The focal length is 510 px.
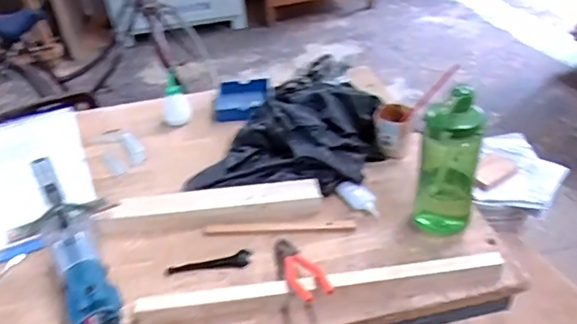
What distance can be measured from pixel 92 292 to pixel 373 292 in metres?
0.437

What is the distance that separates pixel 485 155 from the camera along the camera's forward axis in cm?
159.4

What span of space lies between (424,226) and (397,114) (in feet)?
0.900

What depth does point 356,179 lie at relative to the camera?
1054mm

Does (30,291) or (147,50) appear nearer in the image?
(30,291)

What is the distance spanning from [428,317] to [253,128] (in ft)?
1.741

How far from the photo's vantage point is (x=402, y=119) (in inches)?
43.18

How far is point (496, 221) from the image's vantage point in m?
1.486

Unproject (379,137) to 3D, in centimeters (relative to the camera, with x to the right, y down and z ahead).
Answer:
(19.3, -5.2, 108.3)

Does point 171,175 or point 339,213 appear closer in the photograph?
point 339,213

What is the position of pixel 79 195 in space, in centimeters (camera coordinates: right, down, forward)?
(-43.9, 7.1, 107.3)

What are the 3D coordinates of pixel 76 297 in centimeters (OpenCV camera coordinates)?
(-32.2, 20.6, 77.5)

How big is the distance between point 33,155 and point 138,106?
0.269 meters

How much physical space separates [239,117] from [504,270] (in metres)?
0.680

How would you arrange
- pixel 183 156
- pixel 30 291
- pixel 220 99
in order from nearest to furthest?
pixel 30 291, pixel 183 156, pixel 220 99

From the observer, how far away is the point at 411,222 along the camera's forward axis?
946 mm

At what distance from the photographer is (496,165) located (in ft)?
4.876

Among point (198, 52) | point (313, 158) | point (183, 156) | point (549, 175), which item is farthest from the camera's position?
point (198, 52)

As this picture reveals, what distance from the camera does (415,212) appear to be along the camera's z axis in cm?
94.3

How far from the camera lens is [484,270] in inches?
32.52

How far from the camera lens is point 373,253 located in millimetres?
889

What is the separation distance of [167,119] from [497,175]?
94.9 centimetres

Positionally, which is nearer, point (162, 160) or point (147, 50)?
point (162, 160)
